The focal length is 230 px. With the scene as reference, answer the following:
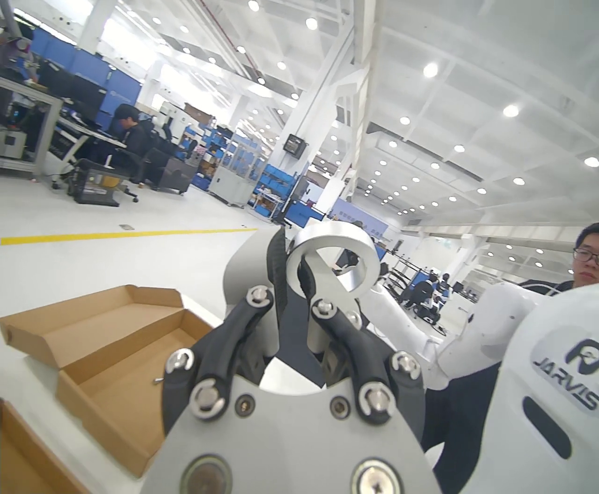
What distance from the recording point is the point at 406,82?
4481 millimetres

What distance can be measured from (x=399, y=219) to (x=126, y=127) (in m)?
7.947

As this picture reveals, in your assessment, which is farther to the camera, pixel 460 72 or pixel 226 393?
pixel 460 72

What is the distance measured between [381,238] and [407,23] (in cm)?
566.6

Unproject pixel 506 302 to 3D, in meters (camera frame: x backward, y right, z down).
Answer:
(-0.362, 0.368, 0.090)

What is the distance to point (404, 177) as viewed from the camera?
733.2cm

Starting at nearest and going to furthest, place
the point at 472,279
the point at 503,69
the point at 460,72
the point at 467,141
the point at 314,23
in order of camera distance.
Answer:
the point at 503,69
the point at 460,72
the point at 314,23
the point at 467,141
the point at 472,279

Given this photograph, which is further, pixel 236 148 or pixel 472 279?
pixel 472 279

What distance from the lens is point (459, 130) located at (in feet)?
15.848

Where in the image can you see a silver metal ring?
(337, 231)

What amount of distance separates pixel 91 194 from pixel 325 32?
206.10 inches

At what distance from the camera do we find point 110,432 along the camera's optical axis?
314 millimetres

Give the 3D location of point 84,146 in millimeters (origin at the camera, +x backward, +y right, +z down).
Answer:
(-2445, -2425, -1214)

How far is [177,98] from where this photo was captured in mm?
6339

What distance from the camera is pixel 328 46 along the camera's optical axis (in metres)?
4.657

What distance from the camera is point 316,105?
17.654 ft

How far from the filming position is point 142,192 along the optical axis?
3743 mm

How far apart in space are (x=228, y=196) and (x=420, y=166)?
19.407 feet
